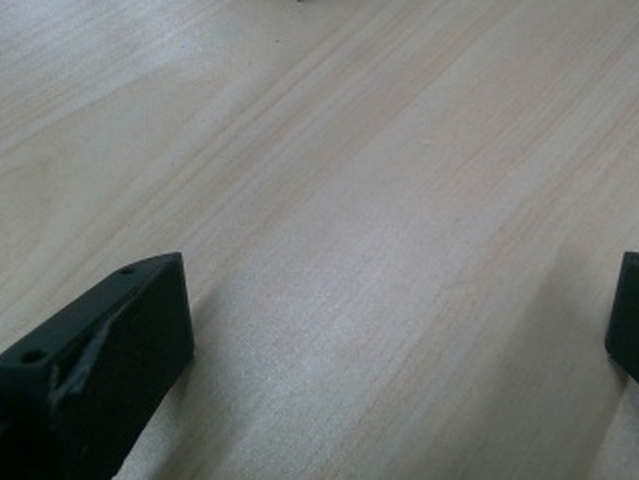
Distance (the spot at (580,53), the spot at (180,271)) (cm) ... 16
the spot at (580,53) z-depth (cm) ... 15
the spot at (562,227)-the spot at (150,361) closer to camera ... spot at (150,361)
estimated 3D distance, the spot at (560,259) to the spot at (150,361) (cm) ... 11
